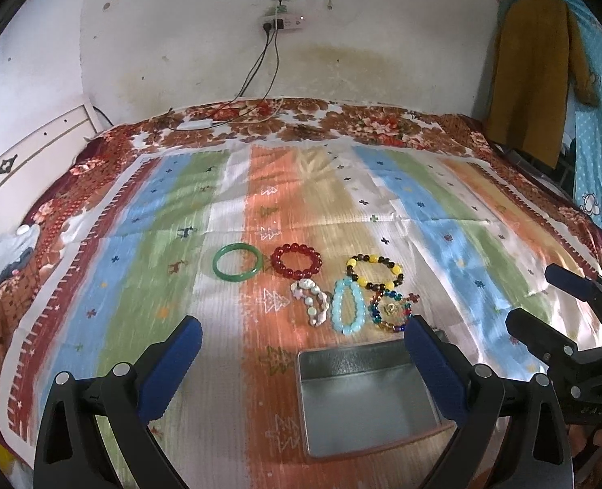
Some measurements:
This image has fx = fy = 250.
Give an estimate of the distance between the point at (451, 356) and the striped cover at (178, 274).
around 34.3 centimetres

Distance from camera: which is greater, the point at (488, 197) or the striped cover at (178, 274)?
the point at (488, 197)

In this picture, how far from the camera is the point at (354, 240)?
around 39.7 centimetres

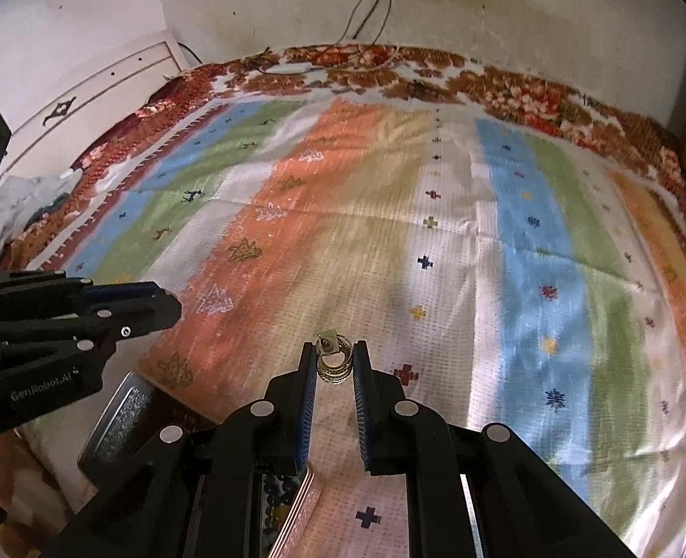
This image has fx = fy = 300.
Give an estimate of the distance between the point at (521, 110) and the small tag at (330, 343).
around 78.0 centimetres

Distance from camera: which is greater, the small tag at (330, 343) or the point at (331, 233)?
the point at (331, 233)

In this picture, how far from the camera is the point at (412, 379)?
around 21.9 centimetres

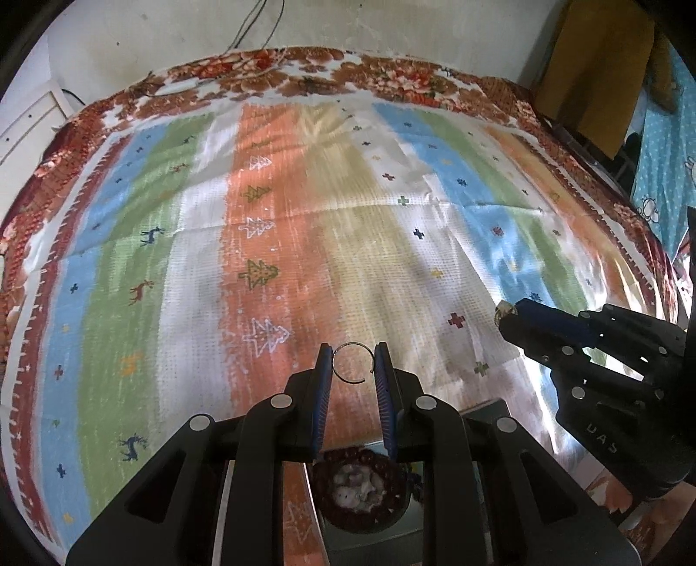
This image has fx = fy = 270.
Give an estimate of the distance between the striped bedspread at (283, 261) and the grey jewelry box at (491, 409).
around 23.5 centimetres

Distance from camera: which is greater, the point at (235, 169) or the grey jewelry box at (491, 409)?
the point at (235, 169)

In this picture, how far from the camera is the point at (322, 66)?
around 61.9 centimetres

